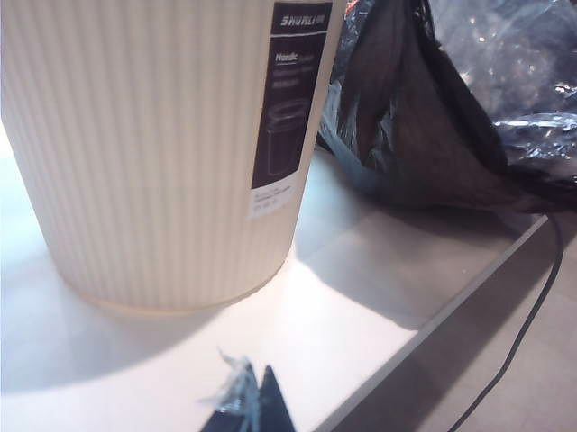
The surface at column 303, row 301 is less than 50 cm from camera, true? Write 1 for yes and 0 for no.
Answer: 1
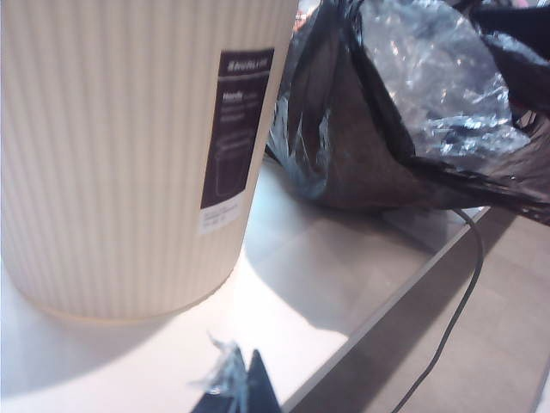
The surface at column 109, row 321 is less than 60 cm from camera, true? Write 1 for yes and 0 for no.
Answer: 1
